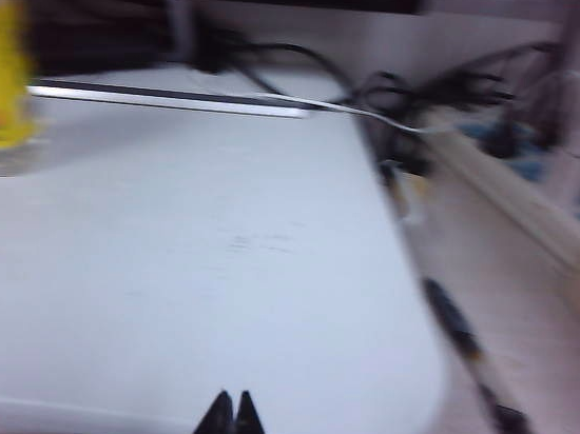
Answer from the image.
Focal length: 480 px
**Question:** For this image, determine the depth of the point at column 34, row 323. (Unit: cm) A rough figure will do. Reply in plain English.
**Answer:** Roughly 21 cm.

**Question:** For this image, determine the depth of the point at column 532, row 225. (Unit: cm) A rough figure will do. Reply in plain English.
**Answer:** Roughly 39 cm.

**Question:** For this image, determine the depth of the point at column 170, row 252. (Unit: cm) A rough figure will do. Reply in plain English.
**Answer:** Roughly 26 cm.

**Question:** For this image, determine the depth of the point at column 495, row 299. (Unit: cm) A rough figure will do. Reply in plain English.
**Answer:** Roughly 33 cm.

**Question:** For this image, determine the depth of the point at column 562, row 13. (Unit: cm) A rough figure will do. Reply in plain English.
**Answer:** Roughly 53 cm.

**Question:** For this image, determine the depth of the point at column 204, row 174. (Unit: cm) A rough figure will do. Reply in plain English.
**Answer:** Roughly 34 cm.

